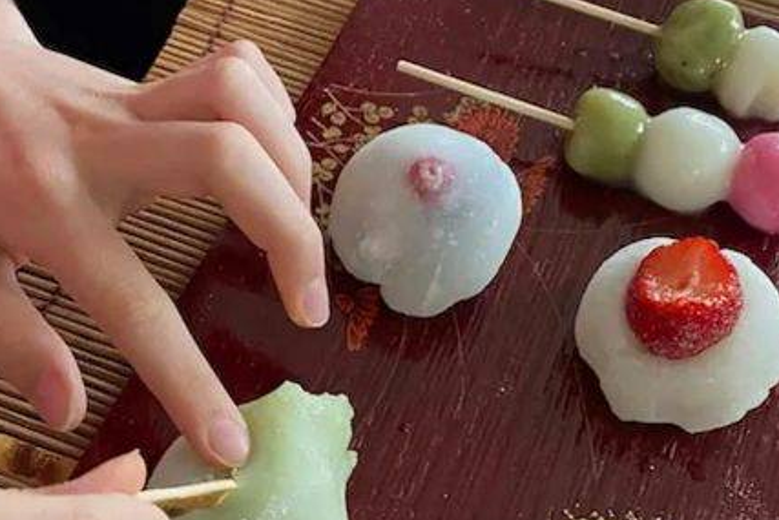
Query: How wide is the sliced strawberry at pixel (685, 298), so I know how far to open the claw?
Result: about 3.0 cm
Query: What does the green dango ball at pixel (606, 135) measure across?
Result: about 2.6 cm
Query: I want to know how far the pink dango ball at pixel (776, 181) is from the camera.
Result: about 57.6 cm
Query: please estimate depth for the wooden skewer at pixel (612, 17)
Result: about 62.8 cm
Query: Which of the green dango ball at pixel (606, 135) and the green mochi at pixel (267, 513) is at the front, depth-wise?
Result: the green mochi
